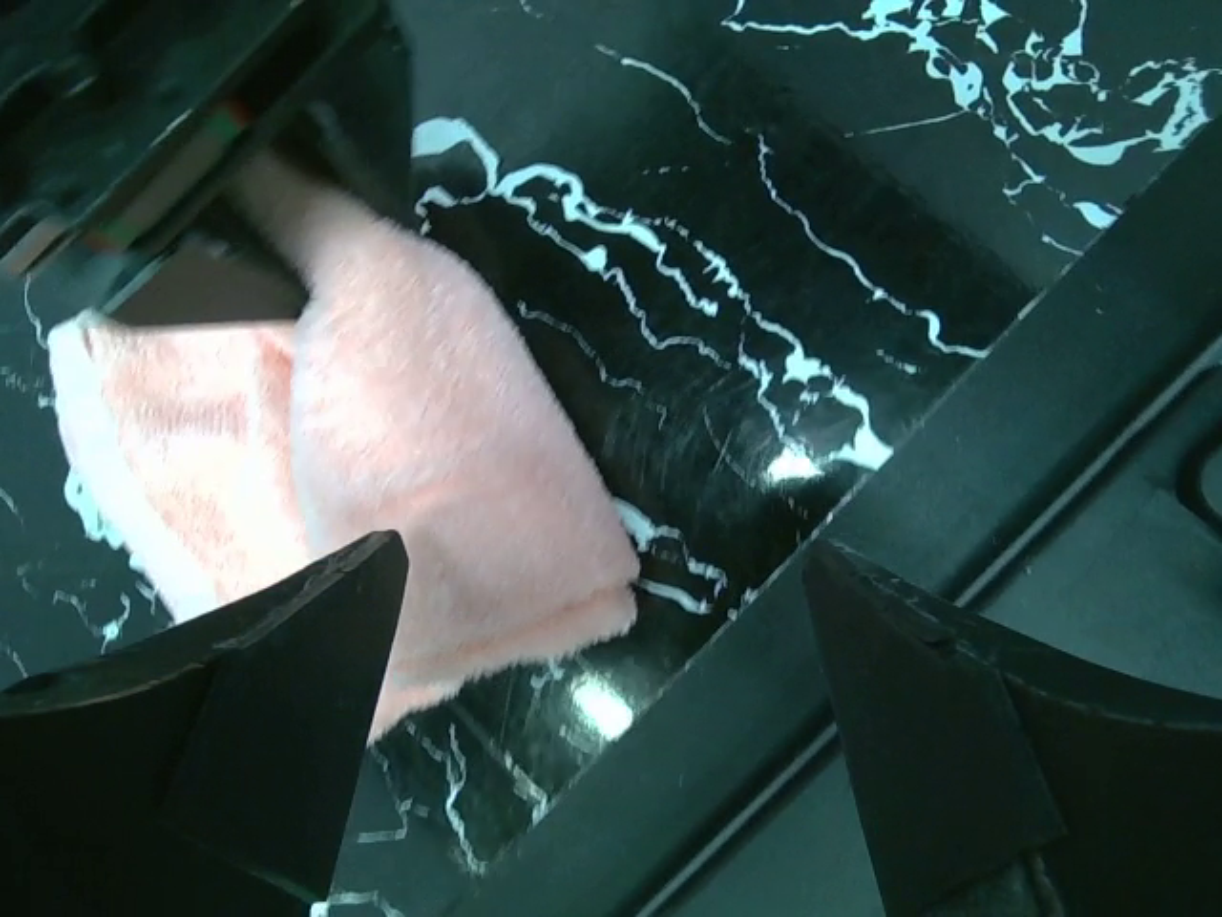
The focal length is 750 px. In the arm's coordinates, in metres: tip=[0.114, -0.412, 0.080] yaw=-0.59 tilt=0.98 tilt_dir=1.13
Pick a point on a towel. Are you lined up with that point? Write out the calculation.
Towel: at (239, 449)
Going straight down, the gripper lands at: (656, 555)
Gap right in the picture ≈ -0.120 m
Gap up in the picture ≈ 0.029 m
Picture right, in the arm's axes = (cos(yaw), sin(yaw)) = (cos(-0.59), sin(-0.59)) = (0.831, -0.556)
Picture up, in the arm's axes = (-sin(yaw), cos(yaw)) = (0.556, 0.831)
Move = gap right × picture right + gap up × picture up = -0.120 × (0.831, -0.556) + 0.029 × (0.556, 0.831) = (-0.084, 0.091) m
New position = tip + move = (0.114, -0.412) + (-0.084, 0.091) = (0.030, -0.321) m
Length of the move = √((-0.084)² + 0.091²) = 0.124 m
Lined up (within 0.02 m)? 0.124 ≥ 0.02, so no
